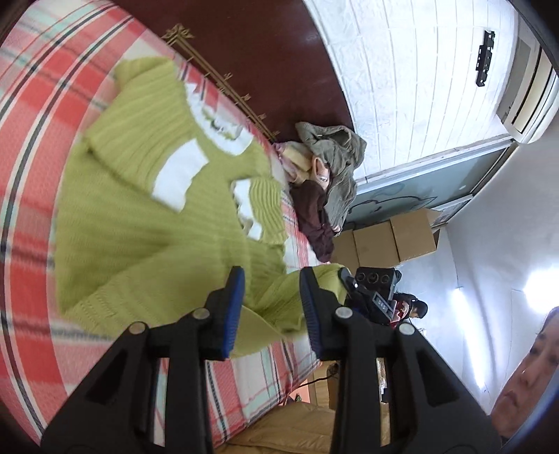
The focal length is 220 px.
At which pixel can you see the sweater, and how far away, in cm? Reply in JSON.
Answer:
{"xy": [147, 217], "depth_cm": 17.4}

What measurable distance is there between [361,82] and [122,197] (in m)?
0.56

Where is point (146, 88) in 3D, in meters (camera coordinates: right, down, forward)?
(-0.126, -0.134, 0.159)

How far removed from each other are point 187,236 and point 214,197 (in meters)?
0.08

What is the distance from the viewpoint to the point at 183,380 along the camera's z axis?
50 millimetres

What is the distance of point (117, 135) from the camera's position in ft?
0.46

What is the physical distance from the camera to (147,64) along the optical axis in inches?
6.10

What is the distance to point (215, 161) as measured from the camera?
0.981 ft

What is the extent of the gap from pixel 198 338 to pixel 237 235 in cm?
22.8

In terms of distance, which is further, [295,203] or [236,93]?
[295,203]

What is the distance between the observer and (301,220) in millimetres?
576

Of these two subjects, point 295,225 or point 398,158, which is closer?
point 295,225

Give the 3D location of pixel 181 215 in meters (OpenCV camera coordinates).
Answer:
(-0.096, -0.006, 0.214)

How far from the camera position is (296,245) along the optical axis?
51.9cm

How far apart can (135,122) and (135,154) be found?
0.03 meters

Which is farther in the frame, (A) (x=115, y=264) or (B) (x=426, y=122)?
(B) (x=426, y=122)

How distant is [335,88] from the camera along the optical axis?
0.43 m

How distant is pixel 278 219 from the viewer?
1.332 ft
